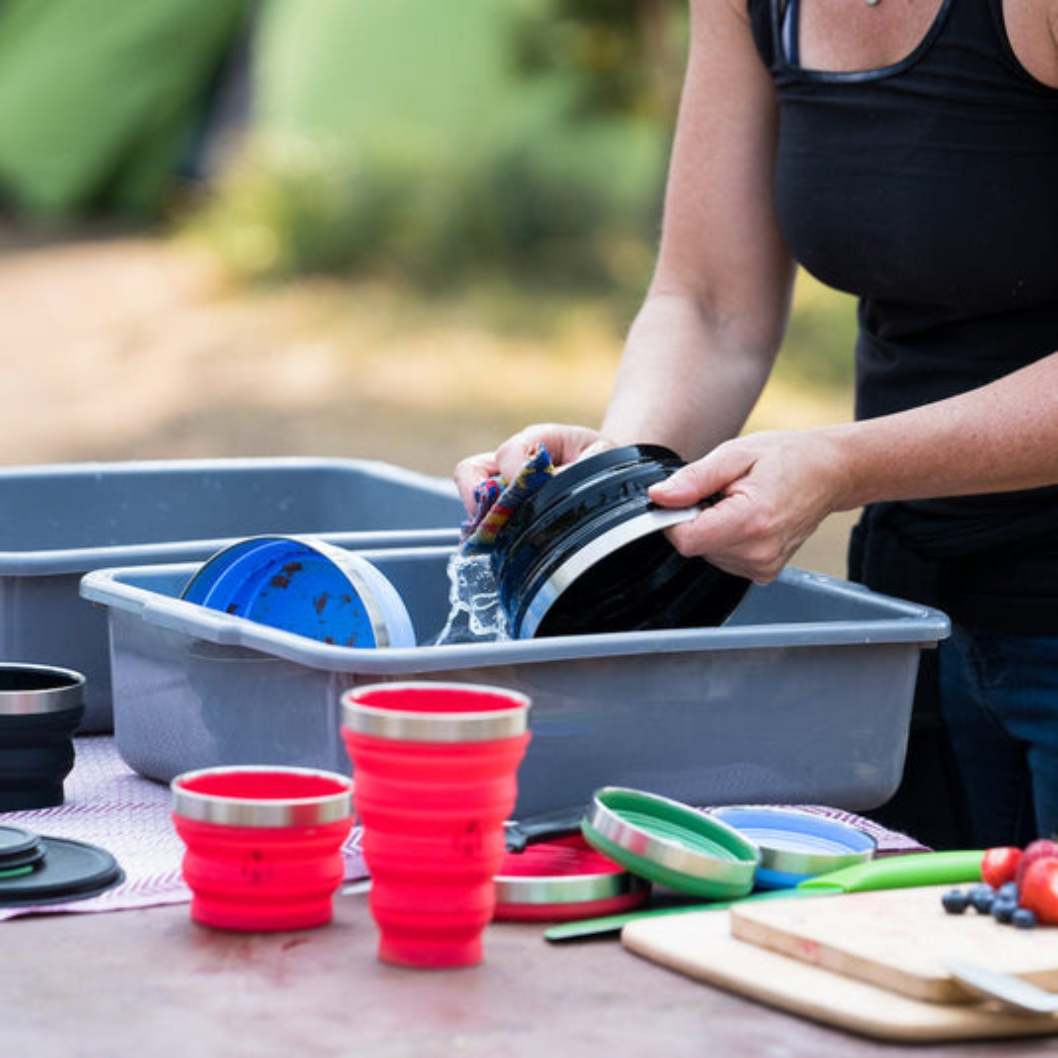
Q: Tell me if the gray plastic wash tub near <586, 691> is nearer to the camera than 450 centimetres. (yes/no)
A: Yes.
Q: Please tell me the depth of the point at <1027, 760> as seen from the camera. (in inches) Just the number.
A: 87.9
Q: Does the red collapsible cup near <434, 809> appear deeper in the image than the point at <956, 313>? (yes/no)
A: No.
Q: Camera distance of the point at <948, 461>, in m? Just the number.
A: 2.016
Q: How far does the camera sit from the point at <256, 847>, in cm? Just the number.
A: 165.5
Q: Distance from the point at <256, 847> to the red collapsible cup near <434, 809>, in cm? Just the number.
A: 12.3
